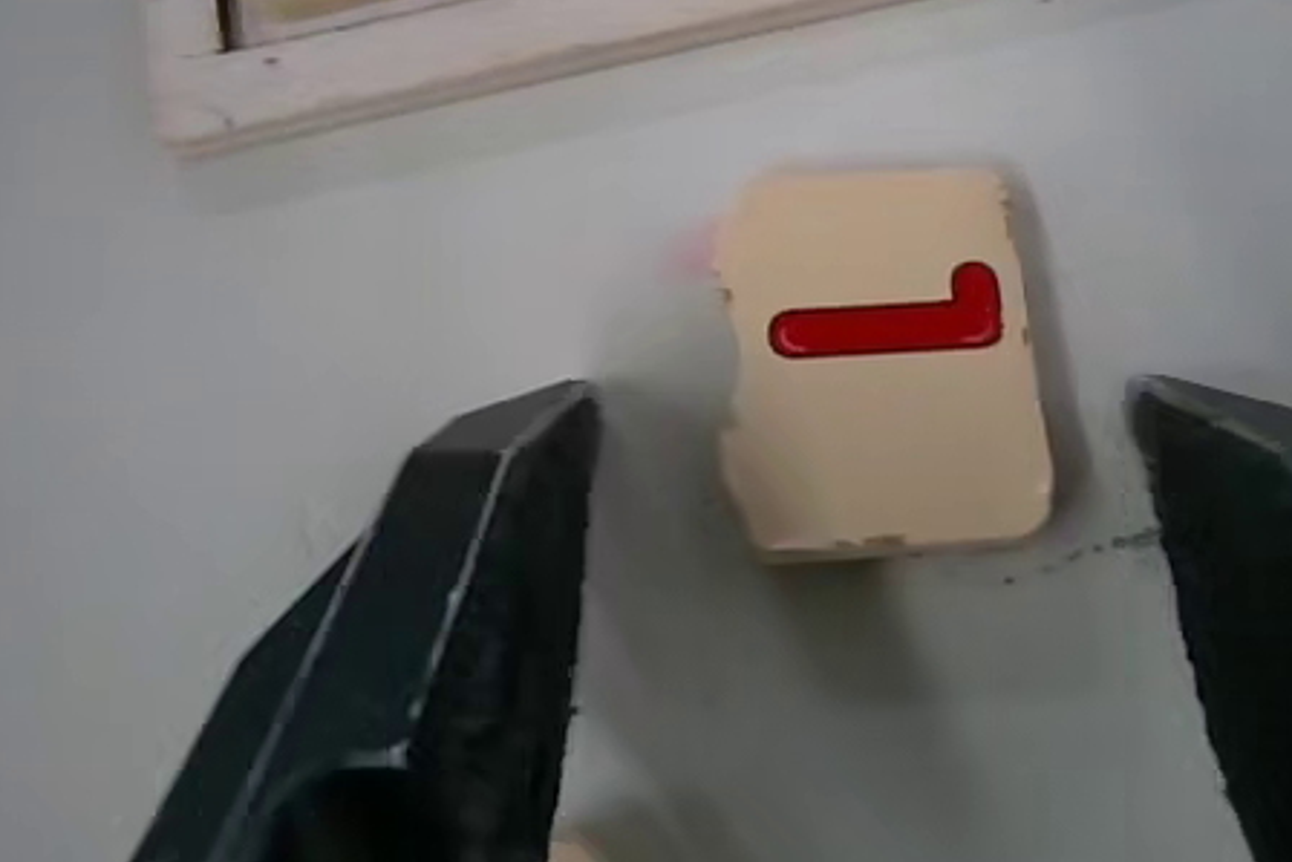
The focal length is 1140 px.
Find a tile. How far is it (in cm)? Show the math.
Pixel: (886, 419)
Edges: (880, 174), (888, 552)
Size in the image = sqrt((888 - 880)^2 + (552 - 174)^2) = 378 px
Actual size ≈ 3.5 cm
Distance = focal length * actual size / size in the image = 1140 * 3.5 / 378 = 10.6 cm
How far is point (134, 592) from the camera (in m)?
0.100
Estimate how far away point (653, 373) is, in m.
0.106
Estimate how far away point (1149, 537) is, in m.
0.101
